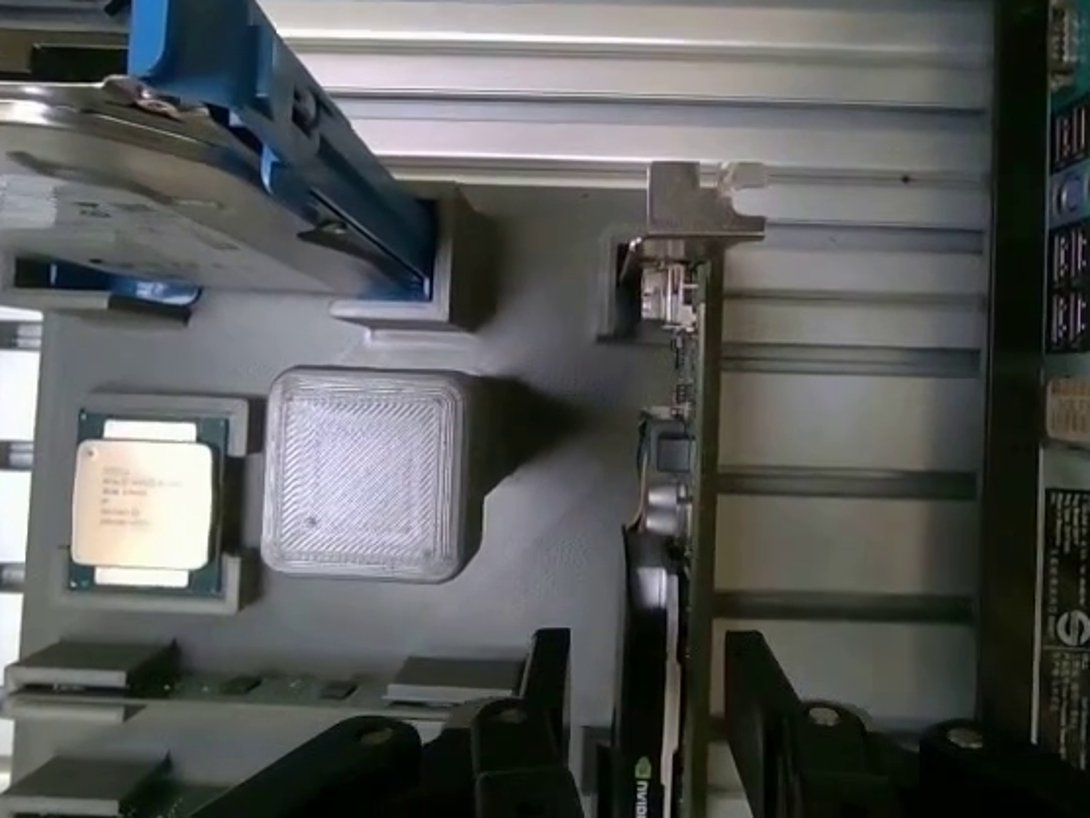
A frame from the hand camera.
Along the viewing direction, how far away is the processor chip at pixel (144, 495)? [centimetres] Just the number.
23.1

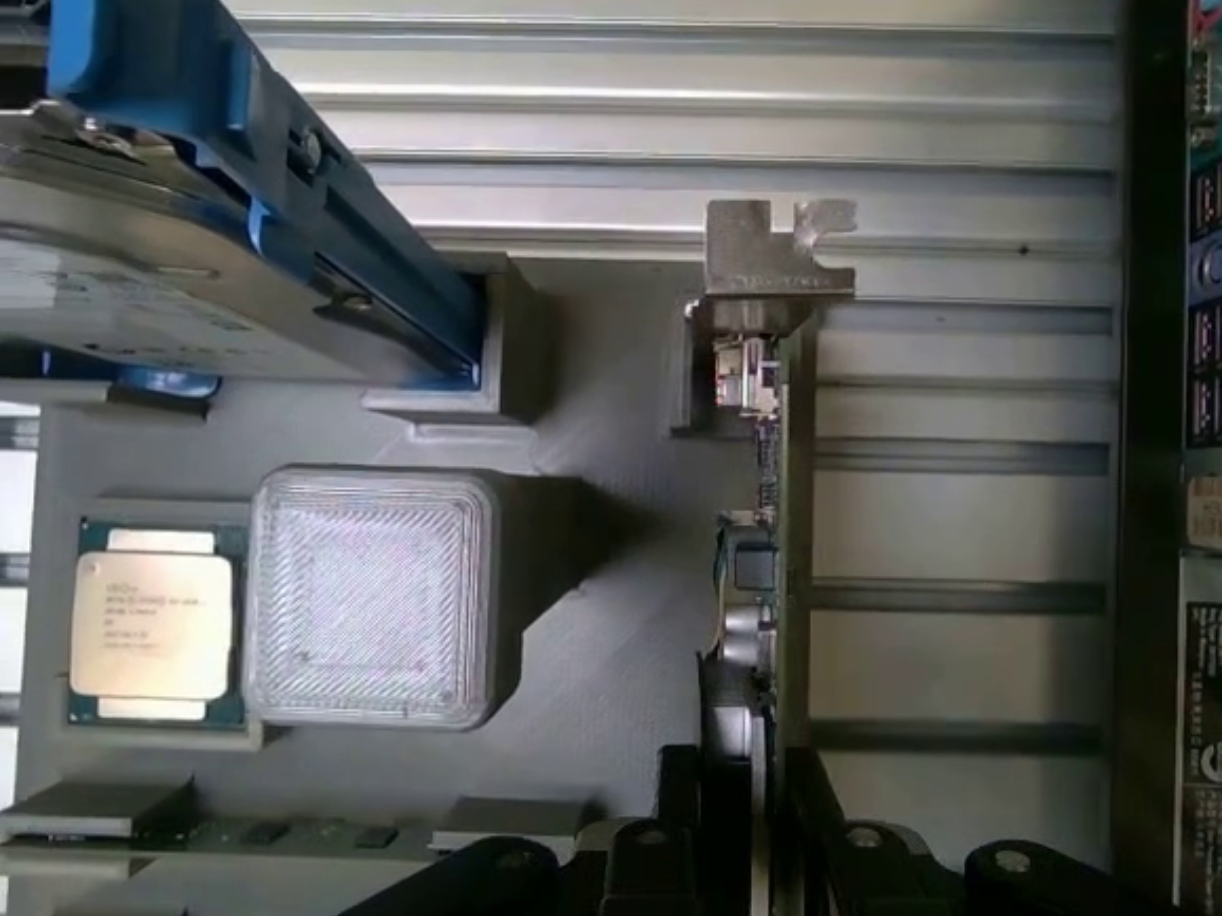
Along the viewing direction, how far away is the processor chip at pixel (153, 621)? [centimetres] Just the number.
21.6

